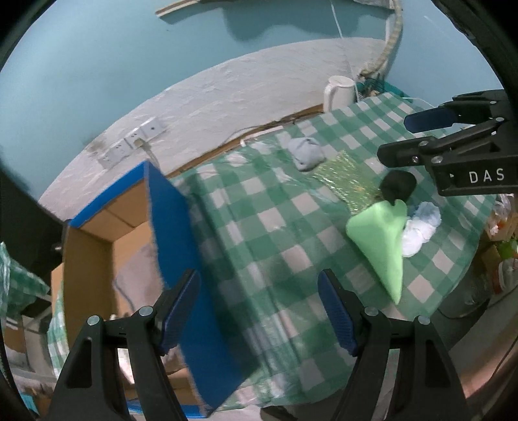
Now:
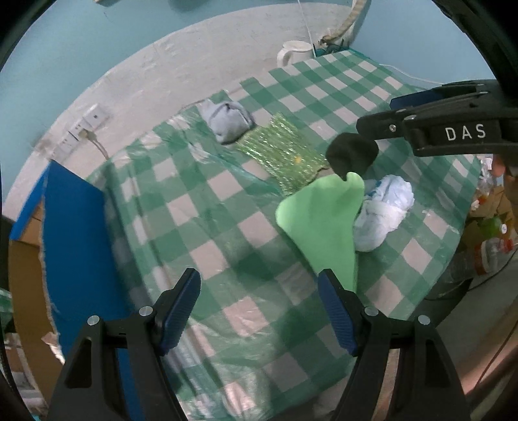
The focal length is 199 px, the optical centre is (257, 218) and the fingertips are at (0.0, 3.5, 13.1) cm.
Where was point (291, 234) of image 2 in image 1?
[358, 243]
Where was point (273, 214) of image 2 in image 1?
[344, 228]
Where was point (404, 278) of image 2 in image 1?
[434, 277]
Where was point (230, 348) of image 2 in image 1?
[309, 330]
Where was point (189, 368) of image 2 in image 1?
[272, 348]
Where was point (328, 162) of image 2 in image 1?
[381, 191]
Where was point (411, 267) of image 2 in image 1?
[439, 269]
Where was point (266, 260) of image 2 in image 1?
[339, 261]
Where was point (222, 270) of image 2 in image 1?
[307, 267]
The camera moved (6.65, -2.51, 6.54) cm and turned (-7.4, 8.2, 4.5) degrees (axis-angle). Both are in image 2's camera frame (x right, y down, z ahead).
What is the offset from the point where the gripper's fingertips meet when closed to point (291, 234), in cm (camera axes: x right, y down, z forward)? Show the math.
In image 1: (358, 243)
Lens distortion: too large to triangulate
Depth ≈ 19.6 cm
Right of the camera = (x − centre x) × depth / focal length = (291 − 257) × 19.6 / 199 = 3.3 cm
Down from the camera = (y − centre y) × depth / focal length = (234 − 218) × 19.6 / 199 = 1.6 cm
From the fingertips = (right, down, depth) − fingertips = (3.3, 1.6, 19.6) − (0.0, 3.5, 13.1) = (3.3, -1.9, 6.5) cm
Between the fingers? no
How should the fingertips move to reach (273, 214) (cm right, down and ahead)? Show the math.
In image 1: (344, 228)
Lens distortion: too large to triangulate
Depth ≈ 21.7 cm
Right of the camera = (x − centre x) × depth / focal length = (273 − 257) × 21.7 / 199 = 1.7 cm
Down from the camera = (y − centre y) × depth / focal length = (214 − 218) × 21.7 / 199 = -0.4 cm
From the fingertips = (right, down, depth) − fingertips = (1.7, -0.4, 21.7) − (0.0, 3.5, 13.1) = (1.7, -3.9, 8.6) cm
Between the fingers? no
